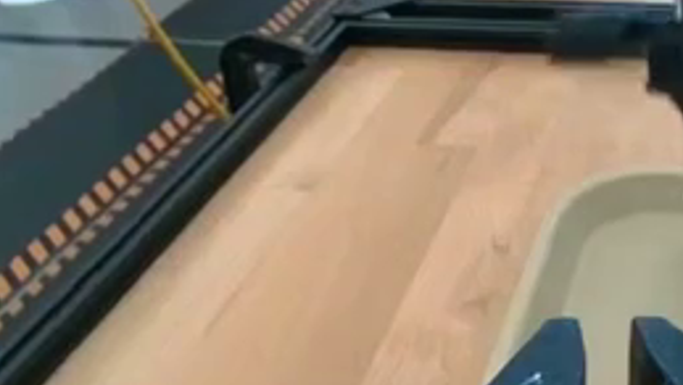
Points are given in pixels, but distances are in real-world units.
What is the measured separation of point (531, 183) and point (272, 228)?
0.545ft

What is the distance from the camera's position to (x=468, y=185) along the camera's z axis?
555 mm

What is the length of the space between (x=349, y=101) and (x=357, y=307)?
0.819 ft

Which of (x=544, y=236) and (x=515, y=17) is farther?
(x=515, y=17)

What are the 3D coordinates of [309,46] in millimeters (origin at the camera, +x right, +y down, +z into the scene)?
(-22, -122, 740)

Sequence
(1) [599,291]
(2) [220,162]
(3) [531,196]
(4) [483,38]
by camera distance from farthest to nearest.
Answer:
(4) [483,38] → (2) [220,162] → (3) [531,196] → (1) [599,291]

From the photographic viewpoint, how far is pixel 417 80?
0.699 metres

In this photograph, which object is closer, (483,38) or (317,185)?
(317,185)

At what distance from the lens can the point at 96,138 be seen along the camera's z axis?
2633mm

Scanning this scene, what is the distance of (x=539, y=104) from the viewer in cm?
63.4

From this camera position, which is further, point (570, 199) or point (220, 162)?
point (220, 162)

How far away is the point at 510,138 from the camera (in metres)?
0.599

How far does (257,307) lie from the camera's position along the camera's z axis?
1.608 ft

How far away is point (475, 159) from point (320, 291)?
0.158 meters

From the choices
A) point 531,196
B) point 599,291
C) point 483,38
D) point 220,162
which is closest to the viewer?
point 599,291

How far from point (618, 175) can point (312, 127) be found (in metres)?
0.245

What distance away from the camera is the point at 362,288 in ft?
1.597

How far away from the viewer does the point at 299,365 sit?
444mm

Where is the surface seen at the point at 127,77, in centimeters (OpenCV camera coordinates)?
(-66.1, -36.7, 296.9)

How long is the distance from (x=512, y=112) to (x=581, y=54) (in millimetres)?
271

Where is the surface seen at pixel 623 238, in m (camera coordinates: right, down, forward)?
(0.165, 0.027, 0.480)

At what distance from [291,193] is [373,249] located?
0.297 ft

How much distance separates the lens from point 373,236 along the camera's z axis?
527 mm
